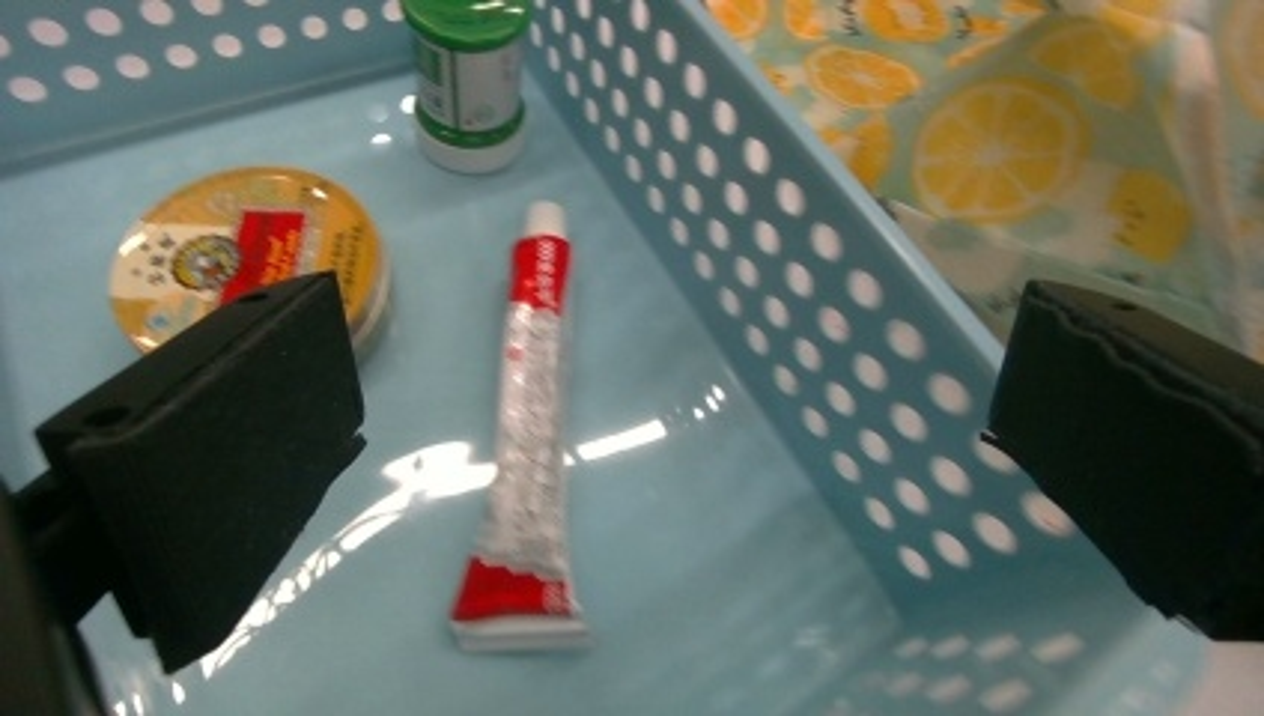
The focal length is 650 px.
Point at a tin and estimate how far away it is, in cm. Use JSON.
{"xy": [245, 249], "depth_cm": 18.1}
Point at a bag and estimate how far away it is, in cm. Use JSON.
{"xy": [1015, 135], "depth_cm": 20.7}
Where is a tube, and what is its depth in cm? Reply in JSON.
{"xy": [529, 434], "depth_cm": 17.0}
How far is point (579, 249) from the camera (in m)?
0.228
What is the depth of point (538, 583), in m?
0.159
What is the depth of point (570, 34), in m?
0.225
